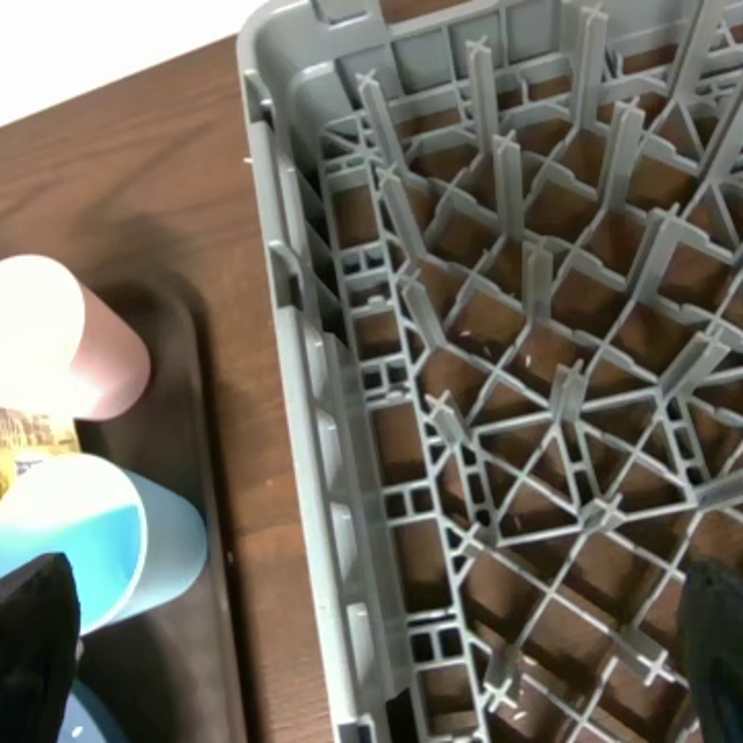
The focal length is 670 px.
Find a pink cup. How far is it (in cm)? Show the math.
Pixel: (29, 337)
Edge pixels: (37, 411), (61, 264)
Apparent size = sqrt((61 - 37)**2 + (411 - 264)**2) = 149 px
True size ~ 7.3 cm
Depth = focal length * true size / apparent size = 670 * 7.3 / 149 = 32.8 cm
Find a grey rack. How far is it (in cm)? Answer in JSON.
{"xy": [657, 230], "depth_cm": 27.3}
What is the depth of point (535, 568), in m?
0.313
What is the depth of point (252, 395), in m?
0.378
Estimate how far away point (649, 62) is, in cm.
37.3
